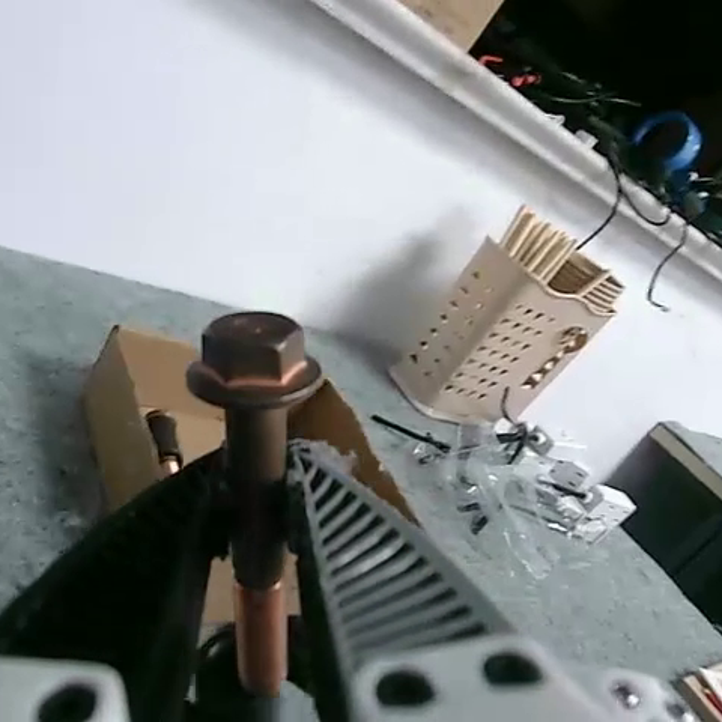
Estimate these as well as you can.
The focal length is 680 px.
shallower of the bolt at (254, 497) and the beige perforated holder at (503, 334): bolt
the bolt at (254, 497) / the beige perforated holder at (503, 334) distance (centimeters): 47.5
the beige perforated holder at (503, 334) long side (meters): 0.193
